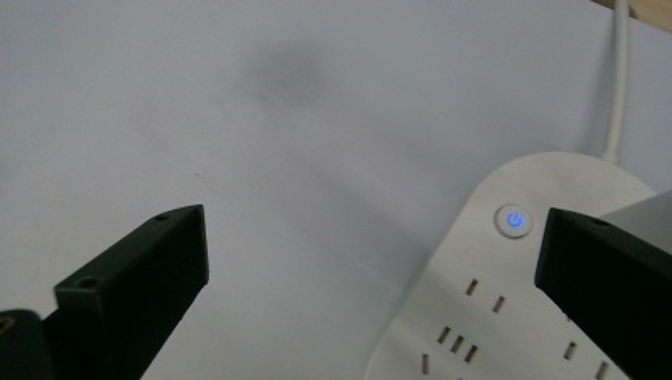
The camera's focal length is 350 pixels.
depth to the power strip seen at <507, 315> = 14.5 centimeters
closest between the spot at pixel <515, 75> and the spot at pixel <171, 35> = the spot at pixel <515, 75>
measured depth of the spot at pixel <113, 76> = 25.2 centimeters
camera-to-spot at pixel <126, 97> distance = 24.5 centimeters
